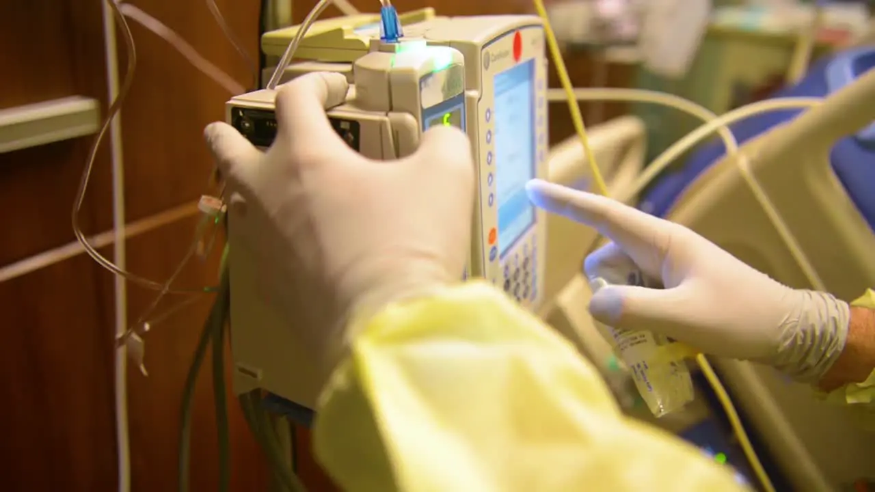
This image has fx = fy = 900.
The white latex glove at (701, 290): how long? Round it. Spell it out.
Twenty-three centimetres.
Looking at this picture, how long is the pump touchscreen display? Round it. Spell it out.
Fifteen centimetres.
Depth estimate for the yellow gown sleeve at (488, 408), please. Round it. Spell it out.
Forty-two centimetres.
